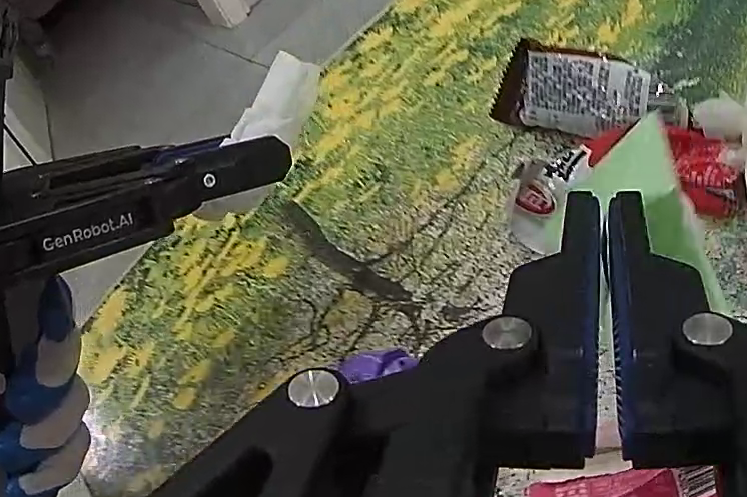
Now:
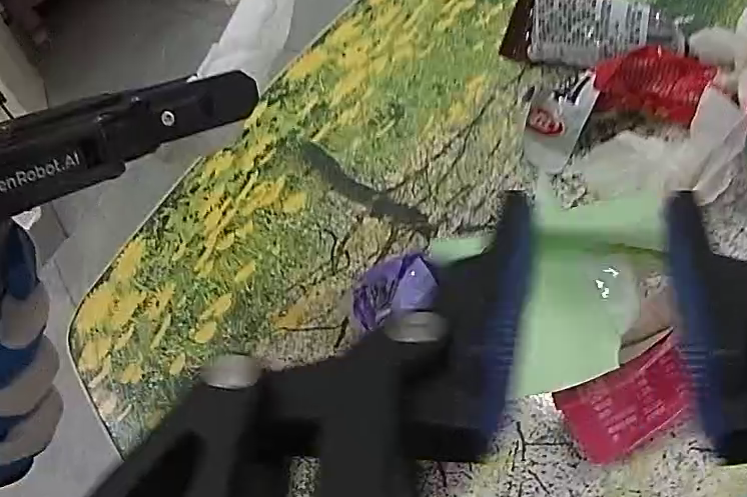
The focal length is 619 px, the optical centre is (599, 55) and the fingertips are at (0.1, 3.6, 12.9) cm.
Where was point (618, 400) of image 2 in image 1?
out of view
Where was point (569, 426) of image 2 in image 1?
out of view
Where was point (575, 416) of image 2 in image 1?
out of view
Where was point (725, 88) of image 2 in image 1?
[731, 167]
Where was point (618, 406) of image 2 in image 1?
out of view
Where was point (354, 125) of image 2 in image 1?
[338, 186]
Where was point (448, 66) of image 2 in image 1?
[436, 126]
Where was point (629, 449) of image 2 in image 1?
out of view
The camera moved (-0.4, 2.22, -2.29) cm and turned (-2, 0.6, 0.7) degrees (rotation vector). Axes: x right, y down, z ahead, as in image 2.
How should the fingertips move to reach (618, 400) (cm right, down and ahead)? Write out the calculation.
In image 1: out of view, so can't triangulate
Depth ≈ 17.6 cm
Right of the camera ≈ 0.6 cm
Down from the camera ≈ 11.1 cm
Offset = (right, down, depth) - fingertips = (0.6, 11.1, 17.6) - (0.1, 3.6, 12.9) = (0.5, 7.5, 4.7) cm
Would the fingertips close on that exact spot? no
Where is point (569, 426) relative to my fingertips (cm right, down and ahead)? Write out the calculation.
In image 1: out of view, so can't triangulate
Depth ≈ 17.2 cm
Right of the camera ≈ -1.0 cm
Down from the camera ≈ 11.9 cm
Offset = (right, down, depth) - fingertips = (-1.0, 11.9, 17.2) - (0.1, 3.6, 12.9) = (-1.1, 8.3, 4.3) cm
Would the fingertips close on that exact spot? no
